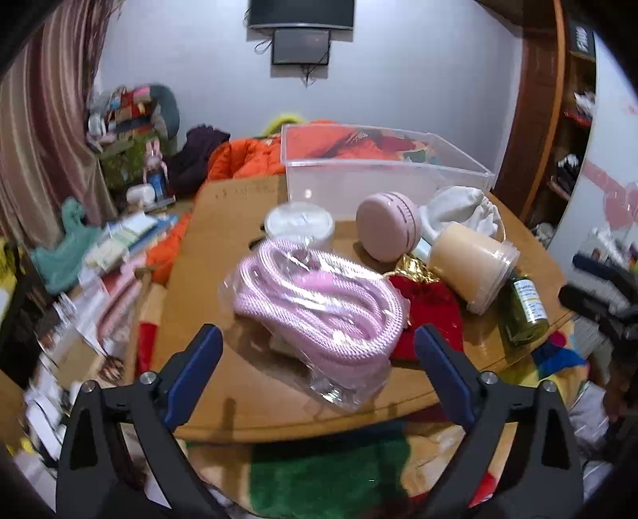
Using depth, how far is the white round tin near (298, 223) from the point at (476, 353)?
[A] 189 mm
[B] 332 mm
[A] 189 mm
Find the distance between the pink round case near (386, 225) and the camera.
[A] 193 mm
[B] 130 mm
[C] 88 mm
[A] 193 mm
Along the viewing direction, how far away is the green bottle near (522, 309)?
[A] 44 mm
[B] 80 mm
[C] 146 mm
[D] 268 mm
[C] 146 mm
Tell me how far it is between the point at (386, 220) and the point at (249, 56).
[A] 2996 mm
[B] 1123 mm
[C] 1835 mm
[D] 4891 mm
[C] 1835 mm
